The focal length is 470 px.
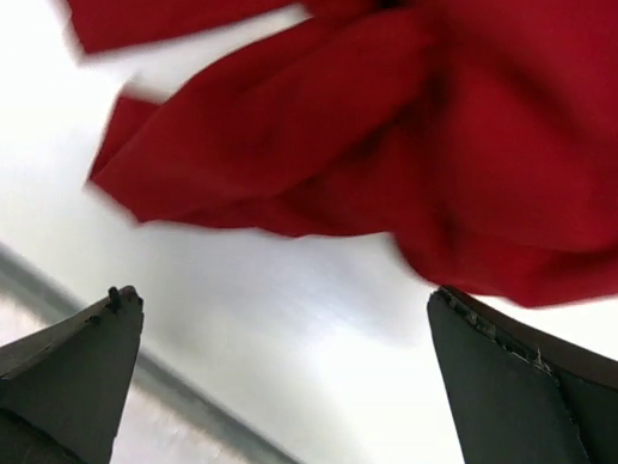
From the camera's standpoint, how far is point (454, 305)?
0.128 m

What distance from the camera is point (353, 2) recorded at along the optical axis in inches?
7.67

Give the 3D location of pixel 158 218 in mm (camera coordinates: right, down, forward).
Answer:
(-72, -7, 220)

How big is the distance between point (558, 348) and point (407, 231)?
109mm

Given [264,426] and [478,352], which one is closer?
[478,352]

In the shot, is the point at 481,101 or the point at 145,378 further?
the point at 145,378

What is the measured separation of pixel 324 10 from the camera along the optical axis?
0.648 feet

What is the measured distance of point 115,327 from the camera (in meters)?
0.122

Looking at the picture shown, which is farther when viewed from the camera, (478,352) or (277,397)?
(277,397)

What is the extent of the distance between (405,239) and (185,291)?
0.373ft

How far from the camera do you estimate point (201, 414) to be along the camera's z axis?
25.3 centimetres

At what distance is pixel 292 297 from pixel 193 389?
3.06 inches

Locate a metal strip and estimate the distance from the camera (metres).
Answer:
(200, 411), 0.253 metres

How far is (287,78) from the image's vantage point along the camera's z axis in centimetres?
18.1

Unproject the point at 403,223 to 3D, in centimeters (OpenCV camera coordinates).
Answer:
(3.9, -0.4, 19.8)

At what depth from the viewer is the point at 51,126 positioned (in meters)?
0.228

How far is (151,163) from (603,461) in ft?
0.591

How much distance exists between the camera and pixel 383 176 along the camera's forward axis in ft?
0.618
